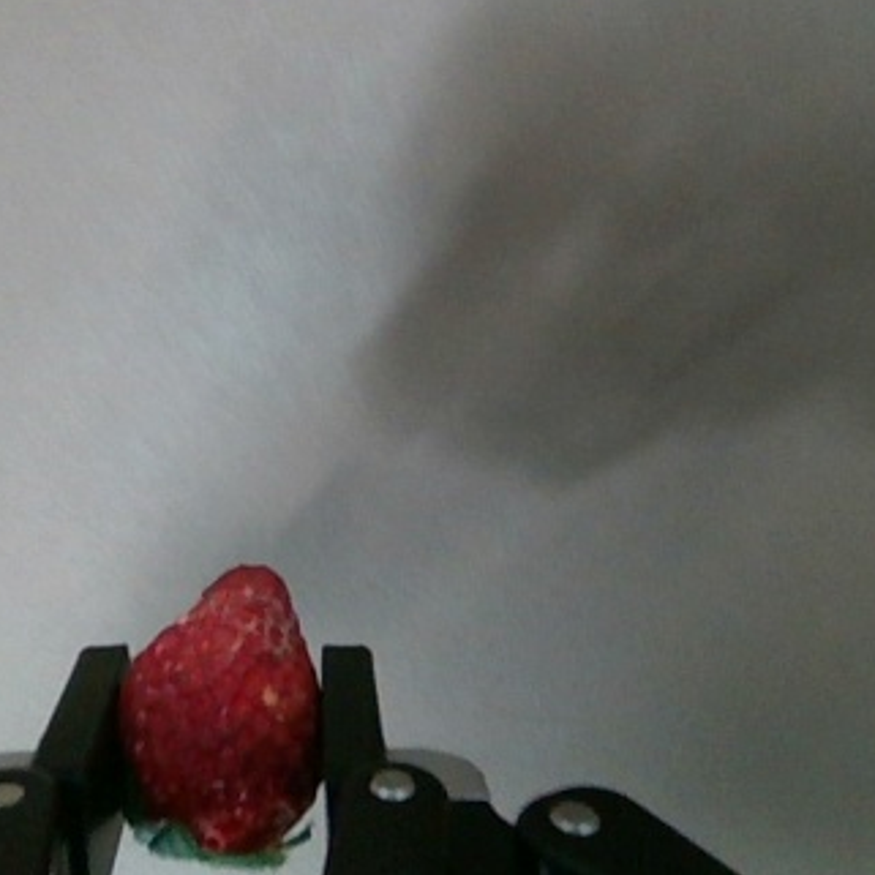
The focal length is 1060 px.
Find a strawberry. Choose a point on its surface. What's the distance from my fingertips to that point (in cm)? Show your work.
Where the fingertips would meet: at (226, 701), depth ~ 16.4 cm
Strawberry: at (219, 696), depth ~ 13.6 cm
Forward = object depth - fingertip depth = 13.6 - 16.4 = -2.8 cm
Right of the fingertips ~ 0.1 cm
Down from the fingertips ~ -1.1 cm
Straight-line distance = sqrt(forward**2 + right**2 + down**2) = sqrt((-2.8)**2 + 0.1**2 + (-1.1)**2) = 3.0 cm
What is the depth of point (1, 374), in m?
0.224
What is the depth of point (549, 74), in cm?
15.5
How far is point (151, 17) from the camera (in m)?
0.175
